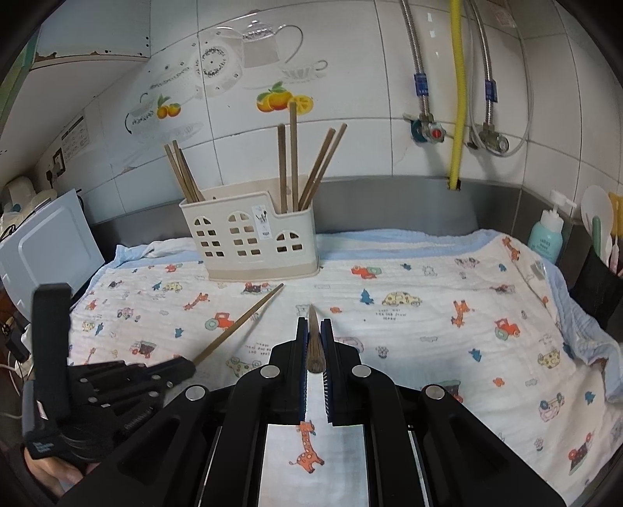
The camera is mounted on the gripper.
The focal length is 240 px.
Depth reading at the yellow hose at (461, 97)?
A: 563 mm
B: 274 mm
B
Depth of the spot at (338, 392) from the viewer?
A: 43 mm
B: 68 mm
B
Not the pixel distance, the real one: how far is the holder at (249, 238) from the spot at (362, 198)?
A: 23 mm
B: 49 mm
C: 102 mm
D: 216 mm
D
